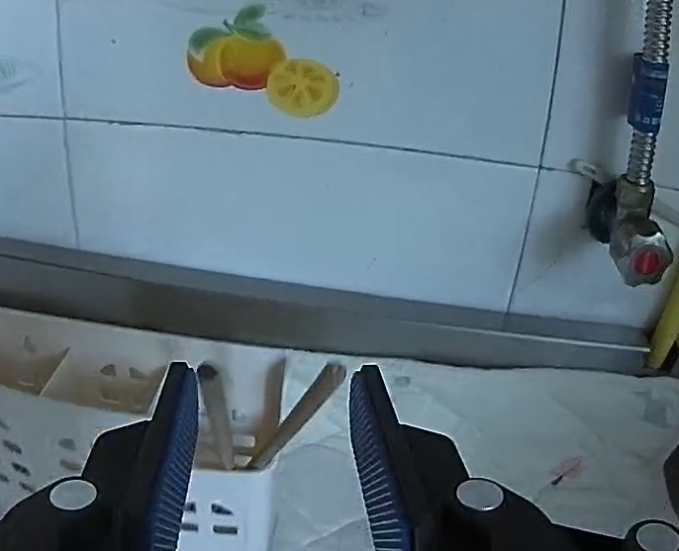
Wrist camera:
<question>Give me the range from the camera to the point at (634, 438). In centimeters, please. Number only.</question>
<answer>41.8</answer>
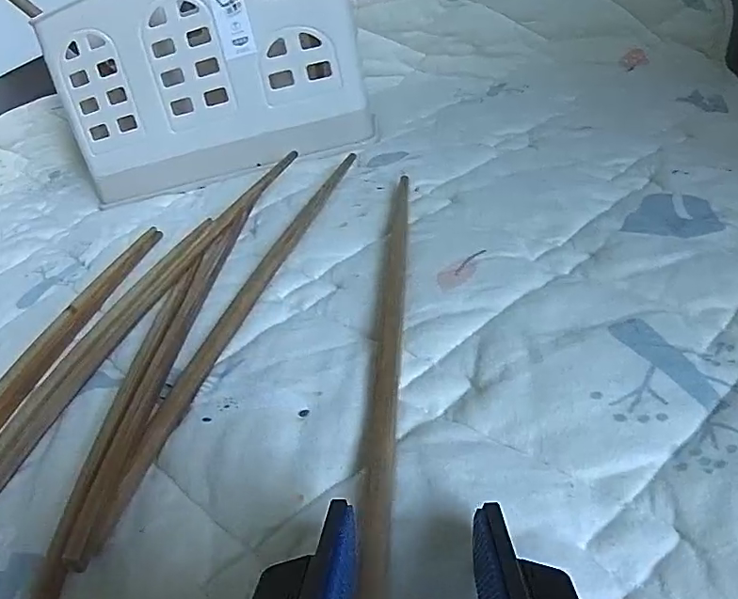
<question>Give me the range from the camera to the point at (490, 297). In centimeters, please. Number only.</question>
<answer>19.7</answer>
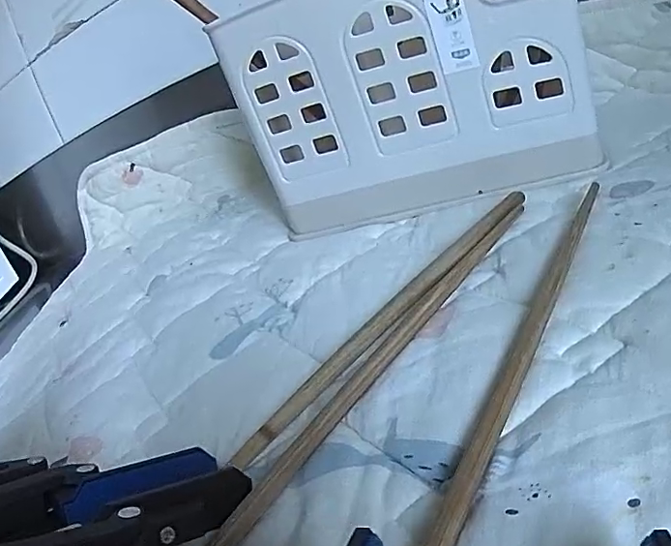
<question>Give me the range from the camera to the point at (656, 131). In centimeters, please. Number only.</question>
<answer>32.1</answer>
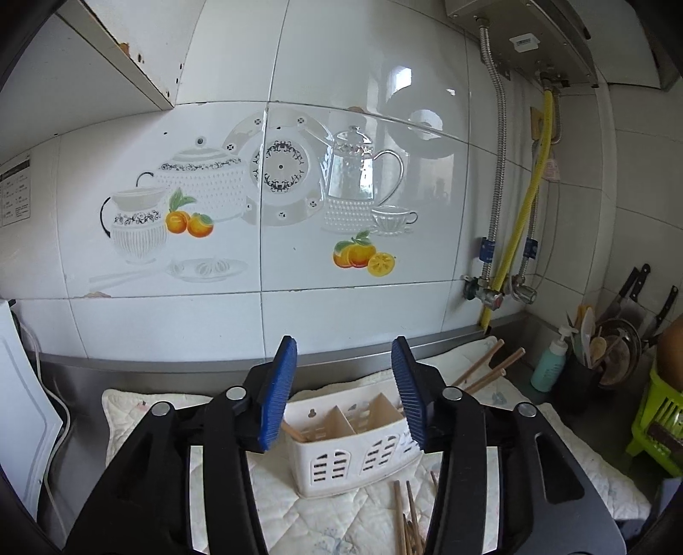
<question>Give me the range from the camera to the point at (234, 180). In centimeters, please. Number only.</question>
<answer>28.5</answer>
